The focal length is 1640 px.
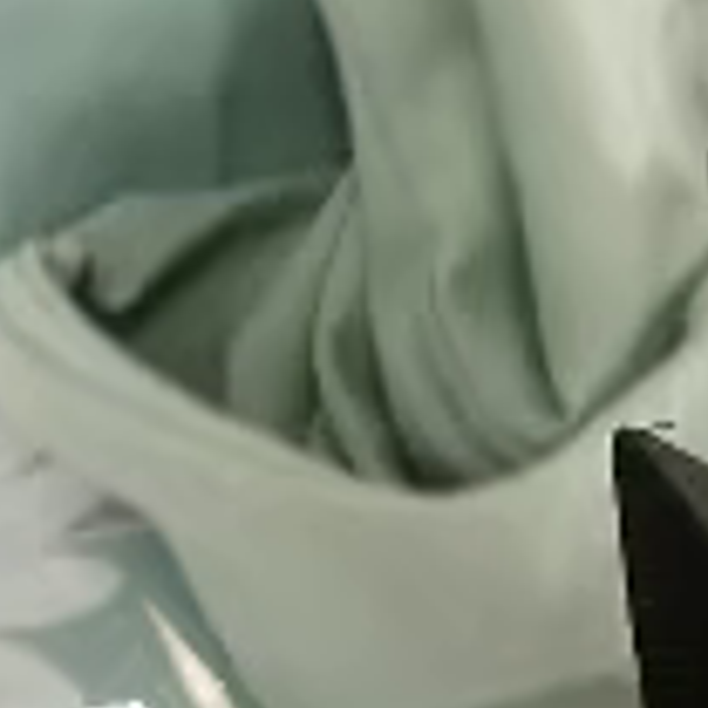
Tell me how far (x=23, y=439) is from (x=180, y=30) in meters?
0.08

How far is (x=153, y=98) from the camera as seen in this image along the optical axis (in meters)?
0.30

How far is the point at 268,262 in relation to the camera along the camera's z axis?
31.8cm

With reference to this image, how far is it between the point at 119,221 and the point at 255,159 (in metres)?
0.03

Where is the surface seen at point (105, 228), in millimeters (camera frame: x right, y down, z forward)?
(-45, -23, 296)

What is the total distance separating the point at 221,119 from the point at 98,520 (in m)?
0.08

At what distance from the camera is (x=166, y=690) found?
32.9cm

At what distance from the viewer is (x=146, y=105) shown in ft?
0.97

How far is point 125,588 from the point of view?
1.043 ft

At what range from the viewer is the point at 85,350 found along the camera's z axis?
28.1 centimetres

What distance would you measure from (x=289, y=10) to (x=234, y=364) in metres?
0.07

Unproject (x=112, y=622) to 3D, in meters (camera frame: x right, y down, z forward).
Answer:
(-0.046, 0.052, 0.318)

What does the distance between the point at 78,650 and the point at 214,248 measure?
0.08 m

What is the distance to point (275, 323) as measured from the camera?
0.31m

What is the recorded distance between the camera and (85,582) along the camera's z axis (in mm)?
312

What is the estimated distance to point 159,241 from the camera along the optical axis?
30.3 centimetres

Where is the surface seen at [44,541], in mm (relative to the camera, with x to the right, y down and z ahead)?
(-57, 35, 305)
